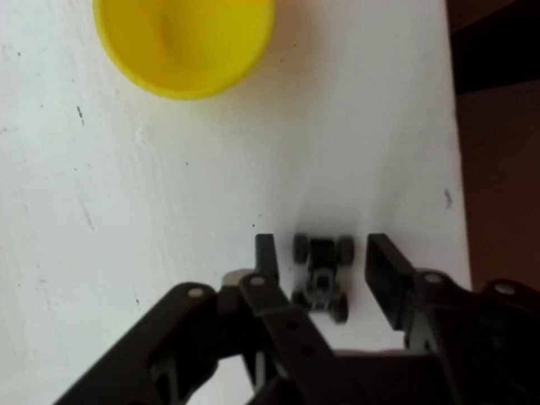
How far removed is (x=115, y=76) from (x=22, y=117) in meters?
0.04

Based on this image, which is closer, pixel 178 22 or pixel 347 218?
pixel 178 22

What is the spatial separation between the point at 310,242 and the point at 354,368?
89mm

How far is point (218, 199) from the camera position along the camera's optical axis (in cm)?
17.5

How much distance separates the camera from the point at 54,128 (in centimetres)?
17.0

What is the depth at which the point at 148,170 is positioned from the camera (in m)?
0.17

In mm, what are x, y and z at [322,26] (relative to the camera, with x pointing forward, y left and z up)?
(163, -20, 69)

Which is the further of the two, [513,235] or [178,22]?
[513,235]

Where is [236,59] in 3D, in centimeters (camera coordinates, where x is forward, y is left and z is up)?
(14.5, 1.2, 5.0)

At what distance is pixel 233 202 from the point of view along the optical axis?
0.576 feet

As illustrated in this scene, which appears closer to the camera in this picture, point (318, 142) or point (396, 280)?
point (396, 280)

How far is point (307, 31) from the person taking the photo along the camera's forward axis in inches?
6.43

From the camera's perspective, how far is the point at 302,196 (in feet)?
0.57

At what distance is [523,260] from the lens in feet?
3.26

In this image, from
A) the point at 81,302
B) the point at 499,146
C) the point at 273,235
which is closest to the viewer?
the point at 273,235

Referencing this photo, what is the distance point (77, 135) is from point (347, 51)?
0.380ft

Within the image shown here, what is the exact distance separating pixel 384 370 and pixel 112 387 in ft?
0.19

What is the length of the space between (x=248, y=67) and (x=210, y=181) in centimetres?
5.6

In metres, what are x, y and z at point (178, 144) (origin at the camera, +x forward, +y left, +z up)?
(0.171, 0.038, 0.024)

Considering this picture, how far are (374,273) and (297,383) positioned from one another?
0.09 meters

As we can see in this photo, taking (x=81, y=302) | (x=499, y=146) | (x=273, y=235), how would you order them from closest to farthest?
(x=273, y=235) < (x=81, y=302) < (x=499, y=146)

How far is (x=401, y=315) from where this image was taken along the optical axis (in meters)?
0.14

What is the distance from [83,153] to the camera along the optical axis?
17.2 cm
